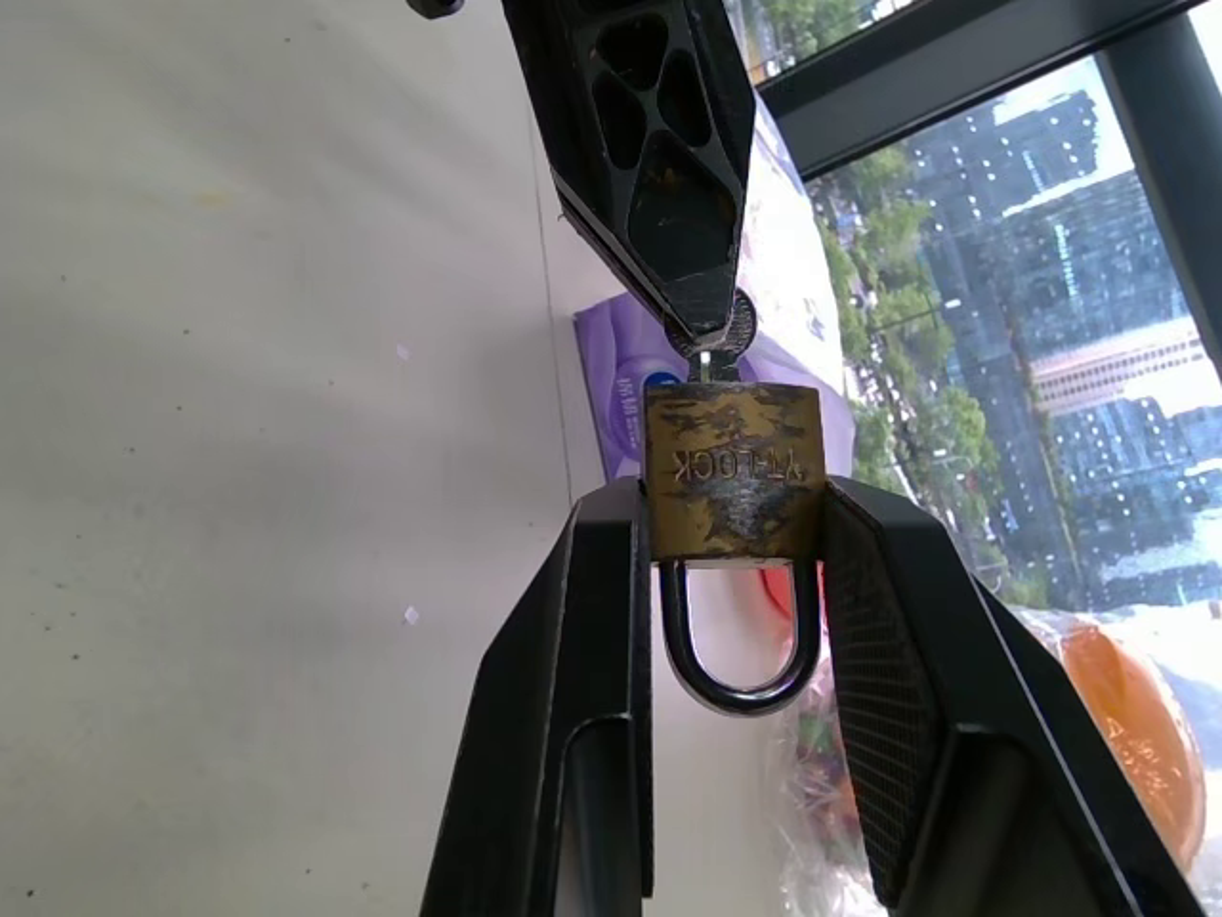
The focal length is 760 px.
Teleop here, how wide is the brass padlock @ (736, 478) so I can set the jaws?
approx. 0.9 inches
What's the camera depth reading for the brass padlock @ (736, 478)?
approx. 3.9 inches
